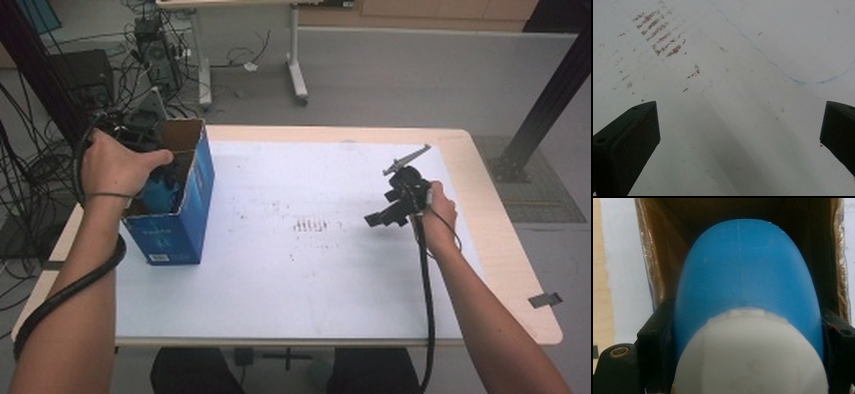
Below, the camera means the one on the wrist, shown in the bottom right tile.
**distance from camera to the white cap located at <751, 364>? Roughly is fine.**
6 centimeters.

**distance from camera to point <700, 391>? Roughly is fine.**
6 centimeters.

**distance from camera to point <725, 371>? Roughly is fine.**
6 centimeters.

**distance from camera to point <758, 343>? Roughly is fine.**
6 centimeters.

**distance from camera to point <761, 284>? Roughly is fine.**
7 centimeters.

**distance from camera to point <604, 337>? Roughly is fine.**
31 centimeters.

